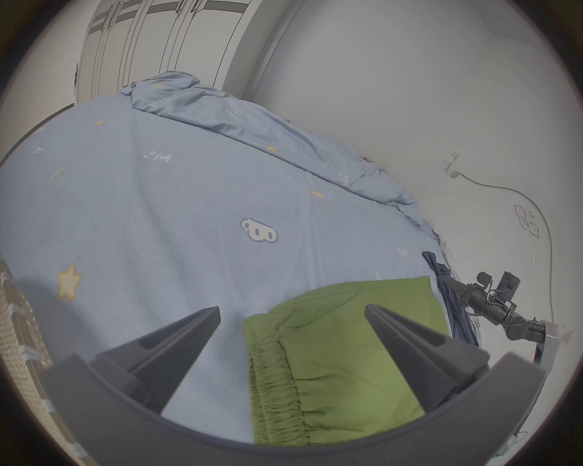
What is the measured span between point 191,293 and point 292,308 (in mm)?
99

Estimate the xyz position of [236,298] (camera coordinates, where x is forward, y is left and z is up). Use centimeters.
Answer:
(14.2, 5.5, -6.4)

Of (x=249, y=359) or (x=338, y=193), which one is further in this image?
(x=338, y=193)

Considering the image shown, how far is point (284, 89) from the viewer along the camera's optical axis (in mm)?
971

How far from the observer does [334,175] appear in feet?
1.495

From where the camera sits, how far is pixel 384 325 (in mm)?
71

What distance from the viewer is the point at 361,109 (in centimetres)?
105.0

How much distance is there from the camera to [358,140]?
4.123 feet

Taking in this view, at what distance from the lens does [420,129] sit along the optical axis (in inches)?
42.08

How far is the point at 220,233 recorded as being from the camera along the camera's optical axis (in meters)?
0.179

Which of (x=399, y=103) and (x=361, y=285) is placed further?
(x=399, y=103)

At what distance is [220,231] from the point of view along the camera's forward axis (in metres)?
0.180

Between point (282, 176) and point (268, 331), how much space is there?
0.296m

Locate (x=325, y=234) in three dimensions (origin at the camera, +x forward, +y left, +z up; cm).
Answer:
(27.2, -5.8, -0.4)

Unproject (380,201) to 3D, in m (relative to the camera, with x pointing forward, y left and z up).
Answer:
(0.576, -0.352, 0.127)

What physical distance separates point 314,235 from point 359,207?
0.251 meters

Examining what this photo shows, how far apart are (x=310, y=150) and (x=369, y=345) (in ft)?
1.602

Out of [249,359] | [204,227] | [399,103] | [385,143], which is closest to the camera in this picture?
[249,359]

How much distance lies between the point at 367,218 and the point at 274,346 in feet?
1.284

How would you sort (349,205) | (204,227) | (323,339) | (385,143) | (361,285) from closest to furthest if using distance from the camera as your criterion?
(323,339) → (204,227) → (361,285) → (349,205) → (385,143)

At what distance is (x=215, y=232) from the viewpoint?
176 millimetres

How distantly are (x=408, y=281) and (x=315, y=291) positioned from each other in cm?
25.1

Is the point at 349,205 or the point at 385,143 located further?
the point at 385,143
